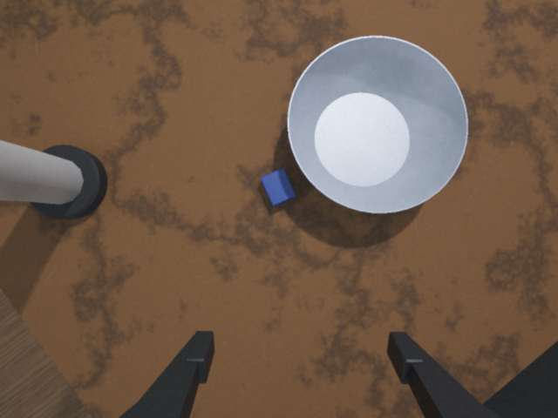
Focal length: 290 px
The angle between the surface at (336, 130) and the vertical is 90 degrees.
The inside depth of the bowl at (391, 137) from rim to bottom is 6 centimetres.
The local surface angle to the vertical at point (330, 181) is 43 degrees.
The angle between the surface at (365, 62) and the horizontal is 57 degrees.
